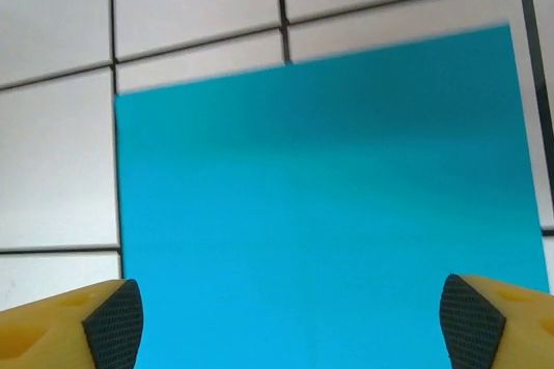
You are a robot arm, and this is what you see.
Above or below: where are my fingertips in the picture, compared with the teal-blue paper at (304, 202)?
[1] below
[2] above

1

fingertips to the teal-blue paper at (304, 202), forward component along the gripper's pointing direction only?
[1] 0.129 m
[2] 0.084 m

2

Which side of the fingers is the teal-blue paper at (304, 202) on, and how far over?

Right 0.008 m

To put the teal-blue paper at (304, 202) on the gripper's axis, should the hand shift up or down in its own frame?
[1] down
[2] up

1

